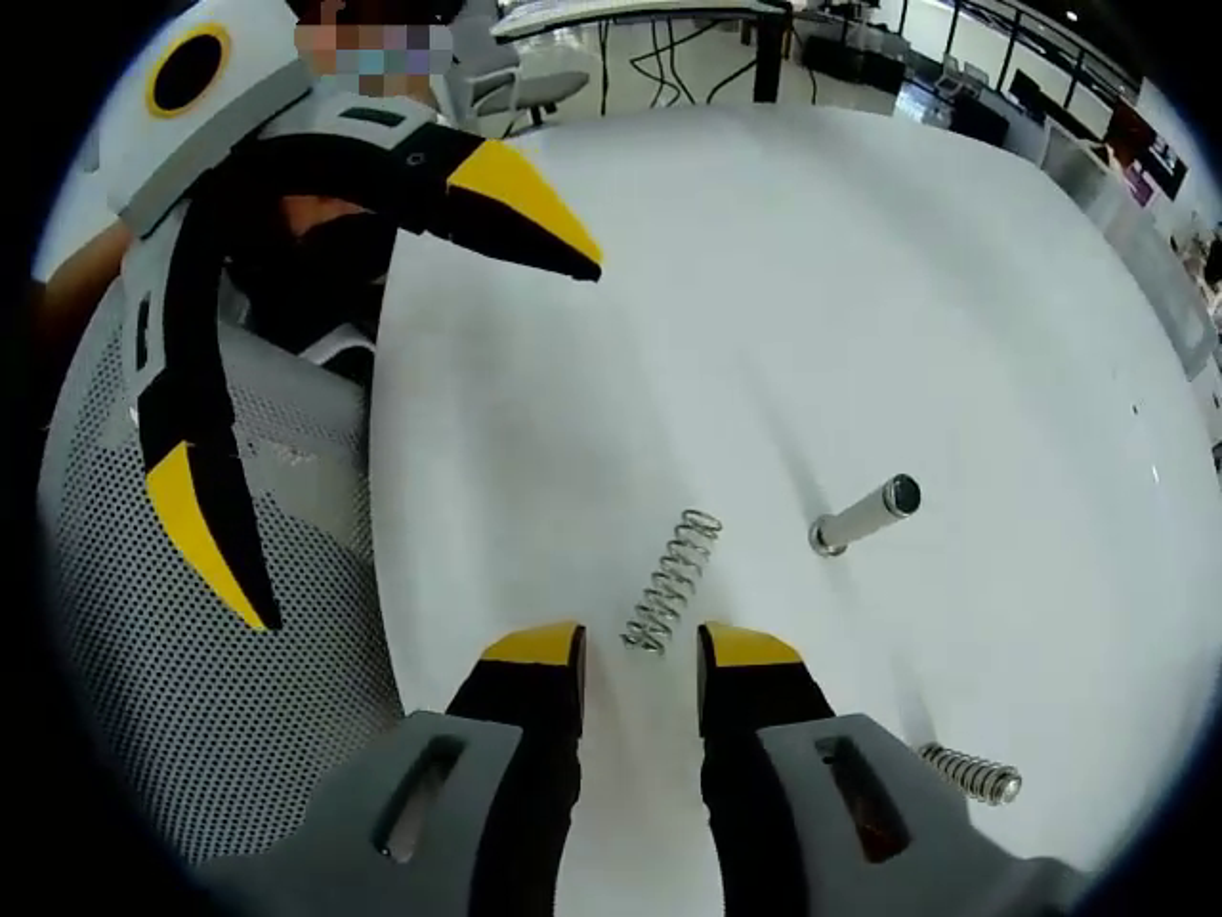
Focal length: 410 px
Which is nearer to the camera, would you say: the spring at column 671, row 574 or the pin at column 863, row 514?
The pin.

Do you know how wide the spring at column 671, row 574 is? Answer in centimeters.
2 cm.

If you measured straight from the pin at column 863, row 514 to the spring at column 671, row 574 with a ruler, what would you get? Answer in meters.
0.07 m.

